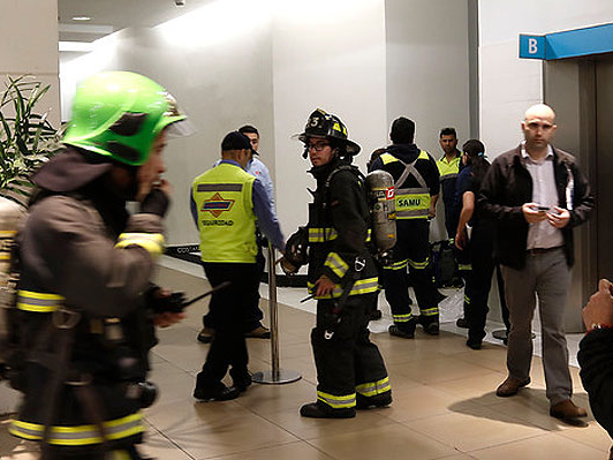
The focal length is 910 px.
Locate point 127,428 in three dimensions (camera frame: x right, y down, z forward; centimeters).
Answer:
(-48, 53, 247)

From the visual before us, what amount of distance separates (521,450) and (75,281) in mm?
3205

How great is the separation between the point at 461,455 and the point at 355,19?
252 inches

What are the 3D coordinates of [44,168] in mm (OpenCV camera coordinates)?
(-697, -163, 2457)

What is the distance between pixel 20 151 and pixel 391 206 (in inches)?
84.7

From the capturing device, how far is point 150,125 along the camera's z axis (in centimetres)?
252

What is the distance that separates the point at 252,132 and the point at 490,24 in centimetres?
243

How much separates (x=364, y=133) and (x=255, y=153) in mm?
2248

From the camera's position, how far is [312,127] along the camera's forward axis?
5.36 m

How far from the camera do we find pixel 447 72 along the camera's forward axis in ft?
33.8

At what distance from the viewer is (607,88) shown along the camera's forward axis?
6.97 metres

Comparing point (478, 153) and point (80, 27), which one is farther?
point (80, 27)

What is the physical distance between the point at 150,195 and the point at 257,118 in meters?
9.23

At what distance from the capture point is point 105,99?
2.50m

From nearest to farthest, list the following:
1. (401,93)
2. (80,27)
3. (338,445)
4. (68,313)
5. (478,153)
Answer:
(68,313) < (338,445) < (478,153) < (401,93) < (80,27)

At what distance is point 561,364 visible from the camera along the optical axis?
5294 mm

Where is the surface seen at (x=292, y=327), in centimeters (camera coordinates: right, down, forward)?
(-13, 89, 830)

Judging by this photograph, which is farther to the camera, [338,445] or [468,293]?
[468,293]

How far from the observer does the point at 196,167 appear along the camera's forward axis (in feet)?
46.9

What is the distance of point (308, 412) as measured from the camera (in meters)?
5.48

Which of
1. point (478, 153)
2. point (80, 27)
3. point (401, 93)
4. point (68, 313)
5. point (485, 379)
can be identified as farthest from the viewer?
point (80, 27)

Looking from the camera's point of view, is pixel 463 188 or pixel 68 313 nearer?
pixel 68 313

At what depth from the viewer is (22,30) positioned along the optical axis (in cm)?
591
